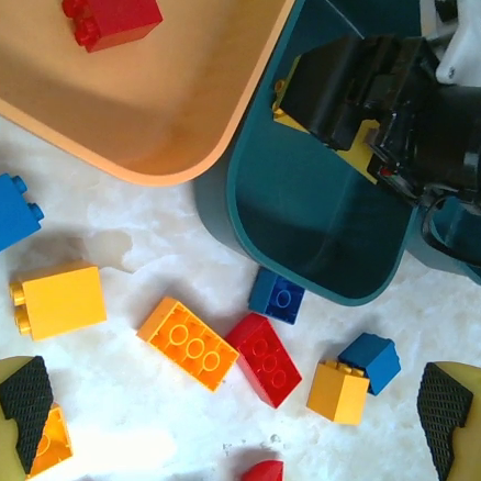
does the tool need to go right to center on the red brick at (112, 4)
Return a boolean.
false
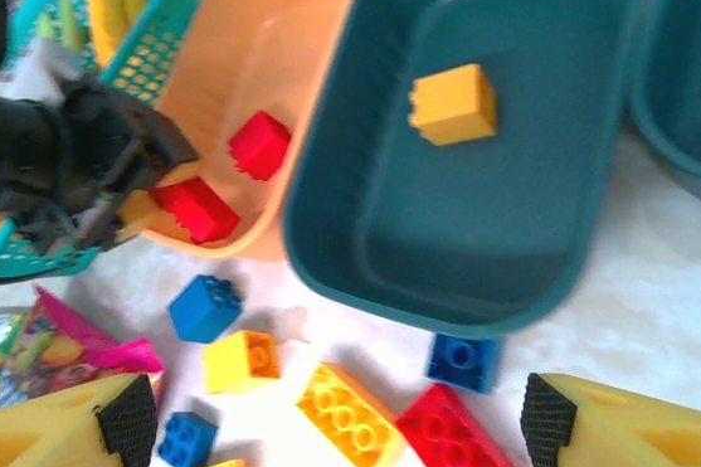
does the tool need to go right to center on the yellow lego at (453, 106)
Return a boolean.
true
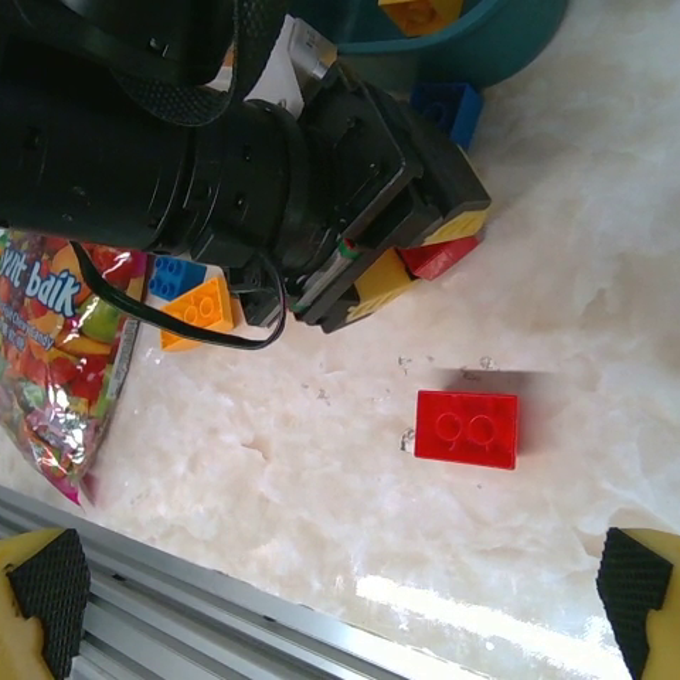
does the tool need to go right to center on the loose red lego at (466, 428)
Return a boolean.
true
